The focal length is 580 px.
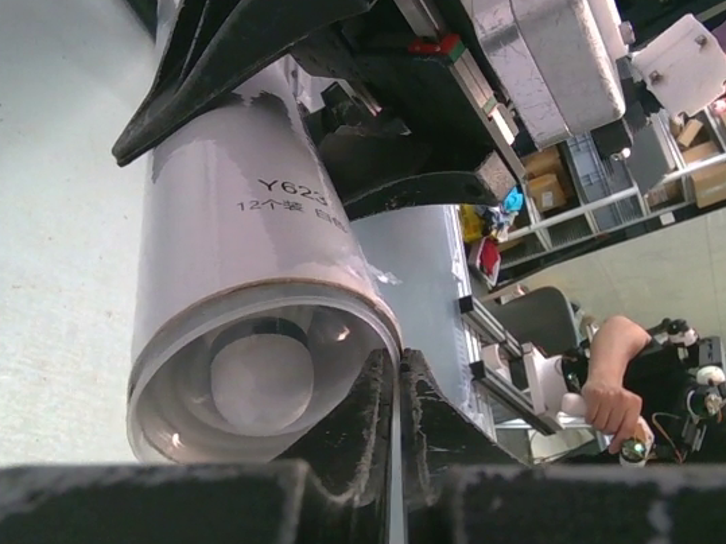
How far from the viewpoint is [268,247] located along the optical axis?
0.459ft

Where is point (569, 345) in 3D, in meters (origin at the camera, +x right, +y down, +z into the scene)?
(0.744, 0.265, 2.031)

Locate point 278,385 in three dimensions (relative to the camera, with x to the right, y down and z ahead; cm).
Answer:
(-2.1, 2.9, 14.6)

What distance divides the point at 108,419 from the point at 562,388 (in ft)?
3.219

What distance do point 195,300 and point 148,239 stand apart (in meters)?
0.044

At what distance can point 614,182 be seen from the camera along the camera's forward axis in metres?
4.148

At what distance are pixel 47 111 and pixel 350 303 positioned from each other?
0.334m

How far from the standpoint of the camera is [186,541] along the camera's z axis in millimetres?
32

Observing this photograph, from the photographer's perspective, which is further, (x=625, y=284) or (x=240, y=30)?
(x=625, y=284)

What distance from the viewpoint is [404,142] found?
23.3cm

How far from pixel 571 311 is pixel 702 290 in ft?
9.871

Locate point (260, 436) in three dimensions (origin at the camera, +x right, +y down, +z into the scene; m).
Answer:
(-0.026, 0.043, 0.150)

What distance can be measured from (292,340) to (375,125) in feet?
0.433

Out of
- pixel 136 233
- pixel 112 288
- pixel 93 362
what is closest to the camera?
pixel 93 362

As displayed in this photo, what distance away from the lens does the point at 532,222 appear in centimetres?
446.1

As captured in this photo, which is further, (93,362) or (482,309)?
(482,309)

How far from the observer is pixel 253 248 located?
0.140 metres

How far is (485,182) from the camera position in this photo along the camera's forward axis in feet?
0.674

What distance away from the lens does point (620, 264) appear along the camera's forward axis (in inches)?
172.57

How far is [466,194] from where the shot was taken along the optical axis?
21.6cm

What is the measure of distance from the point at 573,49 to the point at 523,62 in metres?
0.011

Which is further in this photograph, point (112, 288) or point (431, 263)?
point (431, 263)

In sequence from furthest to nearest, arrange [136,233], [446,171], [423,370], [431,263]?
1. [431,263]
2. [136,233]
3. [446,171]
4. [423,370]
